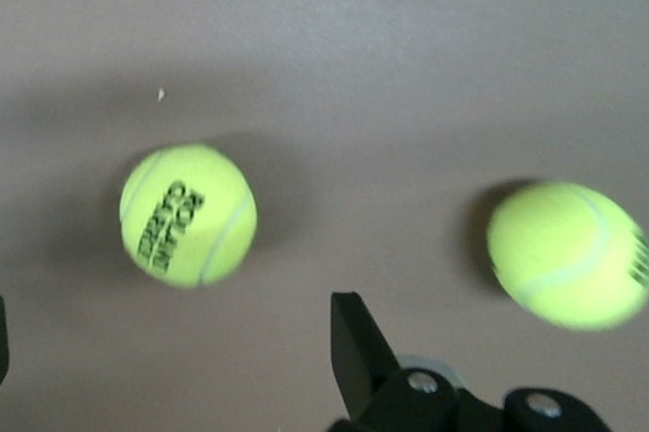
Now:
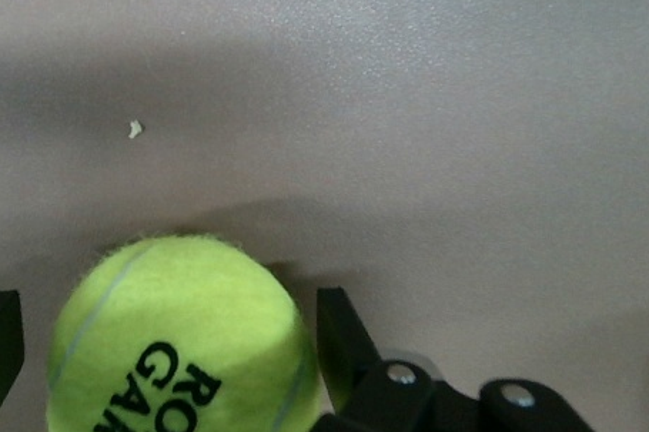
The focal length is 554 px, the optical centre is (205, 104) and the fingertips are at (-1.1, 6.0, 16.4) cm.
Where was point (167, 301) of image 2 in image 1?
[182, 171]
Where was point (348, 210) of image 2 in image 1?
[286, 140]
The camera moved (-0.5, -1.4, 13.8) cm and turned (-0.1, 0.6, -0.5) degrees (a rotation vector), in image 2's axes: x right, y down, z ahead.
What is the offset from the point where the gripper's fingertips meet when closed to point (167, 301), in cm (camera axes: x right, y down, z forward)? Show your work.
In image 1: (182, 171)
Lens distortion: small
Corrected for the turn = (182, 171) rotated by (0.1, -0.6, 0.5) degrees = (176, 170)
Parallax in y = 170 − 301 = -131 px
Pixels from centre = 170 − 104 = 66 px
Depth = (focal length × move down − pixels from centre × move ahead) / parallax = (554 × (-1.4) − 66 × 13.8) / (-131) = (-775.6 − 910.8) / (-131) = -1686.4 / (-131) = 12.9 cm
Right of the camera = (x − centre x) × depth / focal length = (167 − 205) × 12.9 / 554 = -0.9 cm
Down from the camera = (y − centre y) × depth / focal length = (301 − 104) × 12.9 / 554 = 4.6 cm
Offset = (right, down, depth) − fingertips = (-0.9, 4.6, 12.9) − (-1.1, 6.0, 16.4) = (0.2, -1.4, -3.5) cm
Is that point where the fingertips would close? maybe
